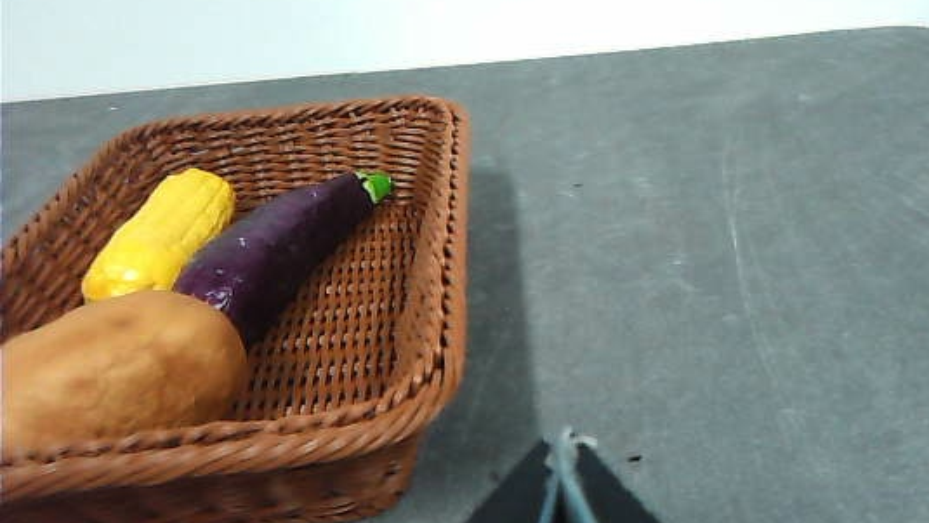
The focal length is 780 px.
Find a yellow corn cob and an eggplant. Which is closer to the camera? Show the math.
Yellow corn cob: at (191, 204), depth ~ 37.8 cm
Eggplant: at (252, 268), depth ~ 32.6 cm
Comparison: 32.6 < 37.8
Closer to the camera: eggplant
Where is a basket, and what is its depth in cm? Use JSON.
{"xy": [356, 367], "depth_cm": 32.9}
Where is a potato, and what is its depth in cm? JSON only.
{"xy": [129, 364], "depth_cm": 25.3}
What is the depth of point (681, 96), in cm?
61.4
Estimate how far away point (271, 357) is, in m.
0.34
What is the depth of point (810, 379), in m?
0.33
